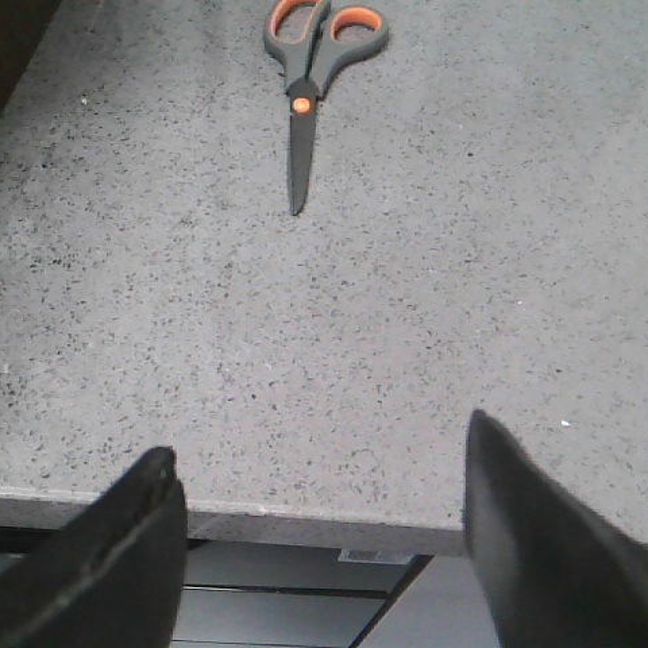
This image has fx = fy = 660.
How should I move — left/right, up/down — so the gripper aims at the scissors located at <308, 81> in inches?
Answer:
Left by 0.4 inches, up by 2.3 inches.
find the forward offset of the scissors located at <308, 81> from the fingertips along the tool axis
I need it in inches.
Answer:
About 12.7 inches.
